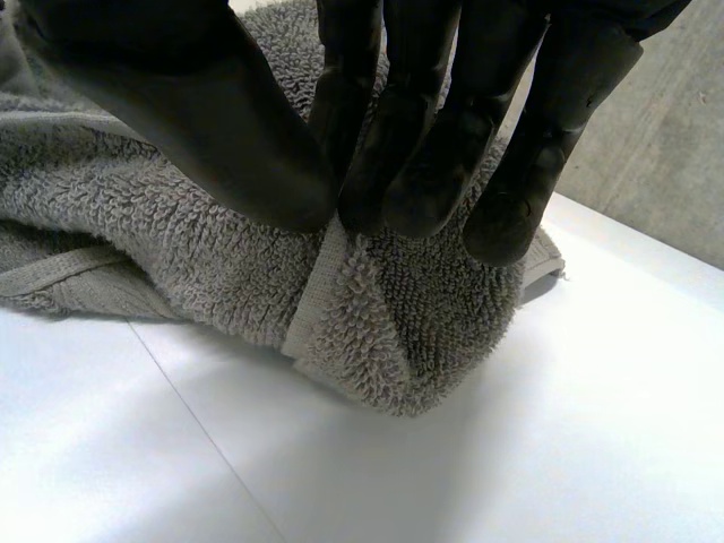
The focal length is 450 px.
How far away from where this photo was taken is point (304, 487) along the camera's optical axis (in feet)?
0.597

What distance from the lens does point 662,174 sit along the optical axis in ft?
1.617

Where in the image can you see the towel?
(396, 328)

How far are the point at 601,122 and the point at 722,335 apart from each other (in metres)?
0.297

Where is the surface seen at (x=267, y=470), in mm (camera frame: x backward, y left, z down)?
(-184, 38, 84)

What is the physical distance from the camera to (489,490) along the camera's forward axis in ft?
0.646

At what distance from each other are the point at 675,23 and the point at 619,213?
0.665ft

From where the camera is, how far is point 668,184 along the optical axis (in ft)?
1.609

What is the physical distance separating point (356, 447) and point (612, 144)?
493 mm

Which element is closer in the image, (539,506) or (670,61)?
(539,506)

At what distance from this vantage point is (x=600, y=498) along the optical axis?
20.3 cm

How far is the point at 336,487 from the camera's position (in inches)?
7.27

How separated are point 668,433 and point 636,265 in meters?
0.213

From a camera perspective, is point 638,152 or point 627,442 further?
point 638,152

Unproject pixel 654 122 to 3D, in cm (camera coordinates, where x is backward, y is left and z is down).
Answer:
(-48.9, -32.8, -16.1)

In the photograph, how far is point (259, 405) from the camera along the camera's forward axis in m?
0.208

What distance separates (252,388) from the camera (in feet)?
0.706

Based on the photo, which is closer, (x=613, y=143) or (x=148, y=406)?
(x=148, y=406)
